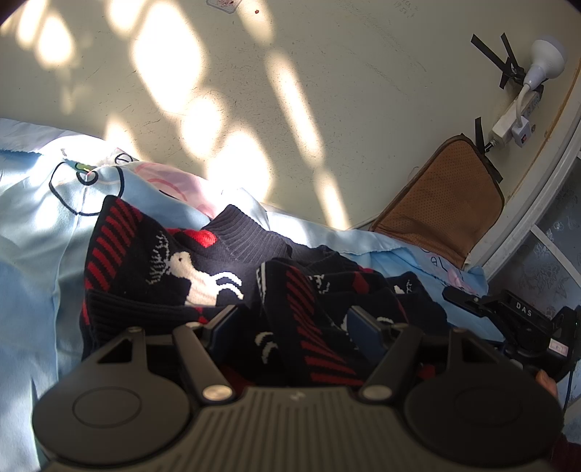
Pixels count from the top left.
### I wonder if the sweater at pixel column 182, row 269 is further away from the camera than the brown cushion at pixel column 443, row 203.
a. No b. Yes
a

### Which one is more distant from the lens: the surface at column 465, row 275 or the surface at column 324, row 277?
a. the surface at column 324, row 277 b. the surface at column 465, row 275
b

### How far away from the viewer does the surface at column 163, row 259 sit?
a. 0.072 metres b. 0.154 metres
b

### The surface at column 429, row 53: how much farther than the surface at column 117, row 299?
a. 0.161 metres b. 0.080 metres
a

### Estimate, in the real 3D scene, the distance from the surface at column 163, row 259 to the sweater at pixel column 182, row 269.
0.014 metres

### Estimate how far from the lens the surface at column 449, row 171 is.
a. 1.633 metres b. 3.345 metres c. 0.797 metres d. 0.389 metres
d

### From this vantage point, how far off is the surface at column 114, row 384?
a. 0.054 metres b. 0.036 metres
a

